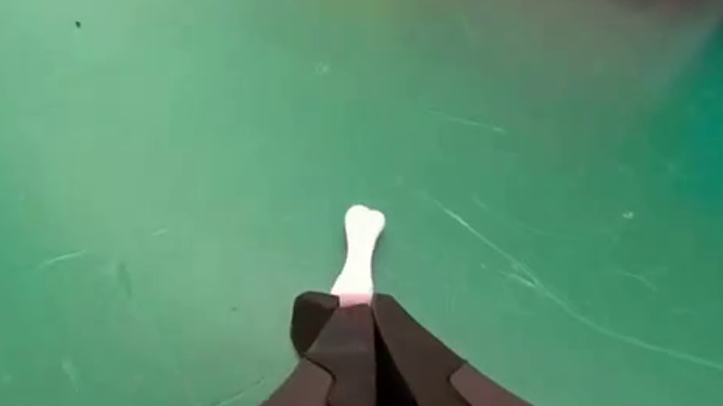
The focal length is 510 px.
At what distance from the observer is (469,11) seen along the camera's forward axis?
16.8 cm

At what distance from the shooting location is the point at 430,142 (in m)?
0.138

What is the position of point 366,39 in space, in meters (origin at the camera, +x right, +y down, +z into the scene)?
(0.001, -0.050, 0.159)

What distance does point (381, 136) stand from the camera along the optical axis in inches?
5.43

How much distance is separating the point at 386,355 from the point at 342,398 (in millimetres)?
19

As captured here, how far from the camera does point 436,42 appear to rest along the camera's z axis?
15.9 centimetres

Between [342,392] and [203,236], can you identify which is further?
[203,236]

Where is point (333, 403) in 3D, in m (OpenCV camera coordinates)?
(-0.004, 0.025, 0.060)

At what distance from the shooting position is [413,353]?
77mm

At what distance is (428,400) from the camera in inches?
2.49

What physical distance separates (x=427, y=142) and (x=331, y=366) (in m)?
0.081

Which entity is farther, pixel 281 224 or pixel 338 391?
pixel 281 224

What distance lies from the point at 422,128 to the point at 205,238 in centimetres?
6.5

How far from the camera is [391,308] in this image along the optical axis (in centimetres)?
9.7

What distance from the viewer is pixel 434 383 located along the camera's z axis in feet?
0.220

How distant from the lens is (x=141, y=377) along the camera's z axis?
101 millimetres

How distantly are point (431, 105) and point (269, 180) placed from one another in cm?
5.1

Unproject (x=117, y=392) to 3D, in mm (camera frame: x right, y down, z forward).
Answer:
(-51, 40, 99)

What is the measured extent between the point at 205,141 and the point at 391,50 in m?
0.062
